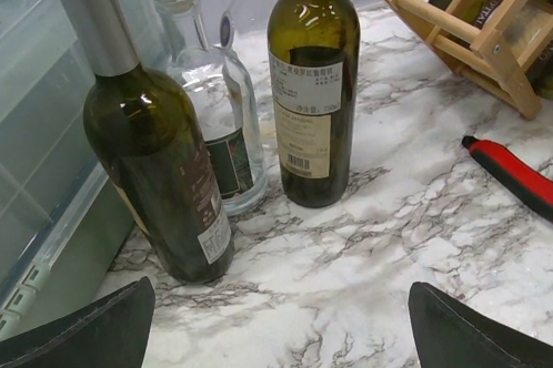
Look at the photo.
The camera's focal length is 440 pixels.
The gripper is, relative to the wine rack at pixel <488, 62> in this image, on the left.
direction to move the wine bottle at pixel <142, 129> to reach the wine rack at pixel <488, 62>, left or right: right
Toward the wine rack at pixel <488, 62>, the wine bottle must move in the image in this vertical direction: up.
